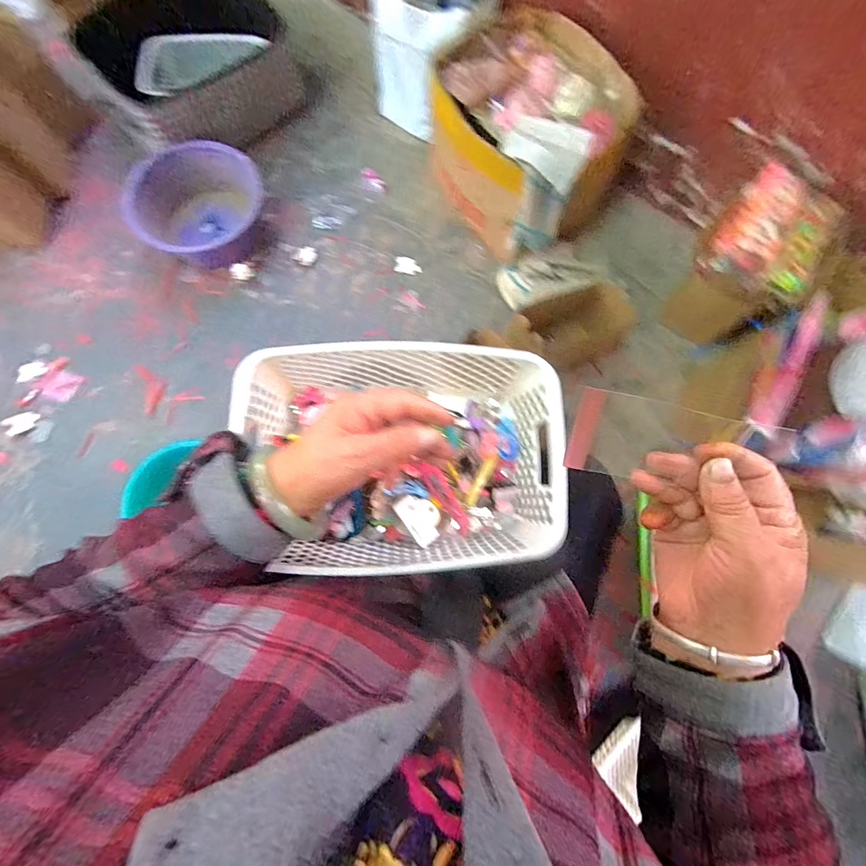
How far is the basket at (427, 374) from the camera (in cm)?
37.8
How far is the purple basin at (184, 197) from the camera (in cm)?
88.6
